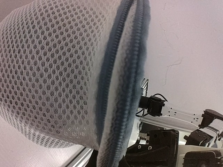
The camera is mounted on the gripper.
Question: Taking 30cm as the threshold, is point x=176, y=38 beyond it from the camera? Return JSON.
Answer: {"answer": true}

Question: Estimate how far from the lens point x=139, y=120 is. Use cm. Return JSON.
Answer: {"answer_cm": 81.4}

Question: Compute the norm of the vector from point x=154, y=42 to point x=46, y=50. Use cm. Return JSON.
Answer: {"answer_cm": 64.2}

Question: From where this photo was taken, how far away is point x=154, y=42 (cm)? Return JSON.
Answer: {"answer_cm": 61.5}

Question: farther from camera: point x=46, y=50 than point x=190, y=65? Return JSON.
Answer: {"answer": false}

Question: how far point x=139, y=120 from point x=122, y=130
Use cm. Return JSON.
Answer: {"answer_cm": 82.0}

